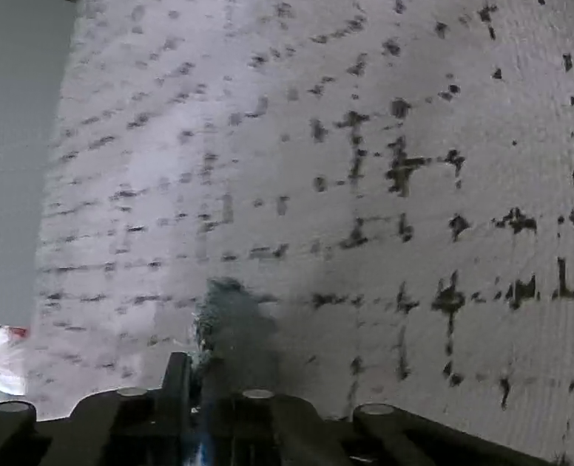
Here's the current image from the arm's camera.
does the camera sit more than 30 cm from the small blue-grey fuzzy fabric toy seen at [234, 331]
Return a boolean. False
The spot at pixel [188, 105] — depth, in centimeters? ~28.2 cm
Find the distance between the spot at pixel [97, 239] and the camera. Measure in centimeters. ~34.6 cm
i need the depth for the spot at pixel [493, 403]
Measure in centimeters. ~13.6 cm
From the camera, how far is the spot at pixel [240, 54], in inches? ~9.9 in
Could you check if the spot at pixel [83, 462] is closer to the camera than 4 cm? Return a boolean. False
